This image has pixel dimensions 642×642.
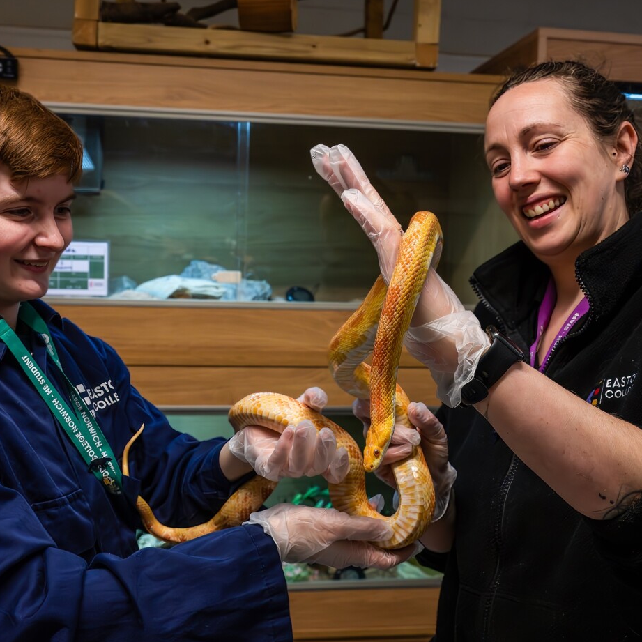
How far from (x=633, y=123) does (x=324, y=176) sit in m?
0.65

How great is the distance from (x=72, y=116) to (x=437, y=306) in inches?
74.7

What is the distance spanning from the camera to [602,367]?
1168mm

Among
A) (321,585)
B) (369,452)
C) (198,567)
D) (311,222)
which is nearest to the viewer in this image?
(198,567)

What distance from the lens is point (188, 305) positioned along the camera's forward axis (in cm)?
246

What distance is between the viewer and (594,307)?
1173 millimetres

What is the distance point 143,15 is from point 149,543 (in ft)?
5.97

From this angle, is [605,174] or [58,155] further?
[605,174]

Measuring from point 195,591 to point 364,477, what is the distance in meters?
0.39

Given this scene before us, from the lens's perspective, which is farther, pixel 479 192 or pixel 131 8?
pixel 479 192

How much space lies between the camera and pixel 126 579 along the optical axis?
0.91 metres

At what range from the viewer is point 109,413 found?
129cm

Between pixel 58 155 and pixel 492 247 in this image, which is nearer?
pixel 58 155

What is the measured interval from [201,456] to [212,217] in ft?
5.17

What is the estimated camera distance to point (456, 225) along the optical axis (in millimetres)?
2893

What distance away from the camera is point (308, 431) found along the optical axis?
1035mm

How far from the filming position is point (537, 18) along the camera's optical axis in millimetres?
3348

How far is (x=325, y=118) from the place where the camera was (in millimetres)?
2489

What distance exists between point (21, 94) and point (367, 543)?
3.00 feet

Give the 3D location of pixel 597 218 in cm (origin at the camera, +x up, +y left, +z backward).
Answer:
(18, -49, -128)

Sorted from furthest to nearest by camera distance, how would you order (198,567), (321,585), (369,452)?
(321,585) > (369,452) > (198,567)

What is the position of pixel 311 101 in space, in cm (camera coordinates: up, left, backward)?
(76, 3, -249)

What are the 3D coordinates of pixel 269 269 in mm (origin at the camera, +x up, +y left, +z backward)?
(200, 200, -2794)
